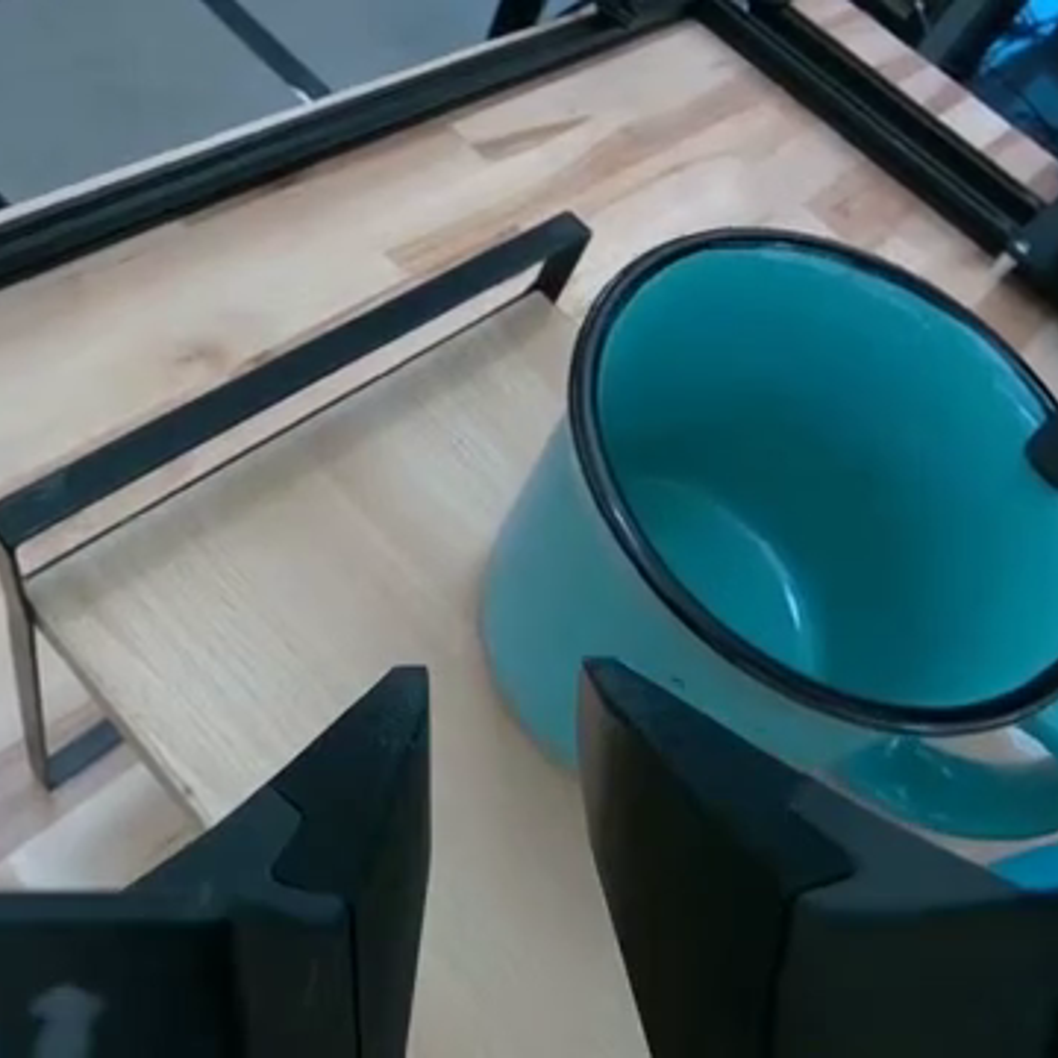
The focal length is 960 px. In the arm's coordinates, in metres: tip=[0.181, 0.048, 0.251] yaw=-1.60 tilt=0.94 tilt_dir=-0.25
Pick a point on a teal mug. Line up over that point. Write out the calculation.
Teal mug: pixel (792, 533)
Spot straight below the gripper: (219, 987)
Offset right in the picture: about 0.119 m
Offset up in the picture: about 0.095 m
Picture right, in the arm's axes = (cos(yaw), sin(yaw)) = (cos(-1.60), sin(-1.60)) = (-0.029, -1.000)
Picture up, in the arm's axes = (-sin(yaw), cos(yaw)) = (1.000, -0.029)
Move = offset right * picture right + offset up * picture up = 0.119 * (-0.029, -1.000) + 0.095 * (1.000, -0.029) = (0.092, -0.122) m
Goal = tip + move = (0.181, 0.048) + (0.092, -0.122) = (0.273, -0.074) m
Distance to move = sqrt(0.092^2 + (-0.122)^2) = 0.153 m
Already lined up (within 0.02 m)? 0.153 >= 0.02, so no
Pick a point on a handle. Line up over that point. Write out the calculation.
Handle: pixel (974, 797)
Spot straight below the gripper: (219, 987)
Offset right in the picture: about 0.128 m
Offset up in the picture: about 0.017 m
Picture right, in the arm's axes = (cos(yaw), sin(yaw)) = (cos(-1.60), sin(-1.60)) = (-0.029, -1.000)
Picture up, in the arm's axes = (-sin(yaw), cos(yaw)) = (1.000, -0.029)
Move = offset right * picture right + offset up * picture up = 0.128 * (-0.029, -1.000) + 0.017 * (1.000, -0.029) = (0.013, -0.128) m
Goal = tip + move = (0.181, 0.048) + (0.013, -0.128) = (0.194, -0.080) m
Distance to move = sqrt(0.013^2 + (-0.128)^2) = 0.129 m
Already lined up (within 0.02 m)? 0.129 >= 0.02, so no
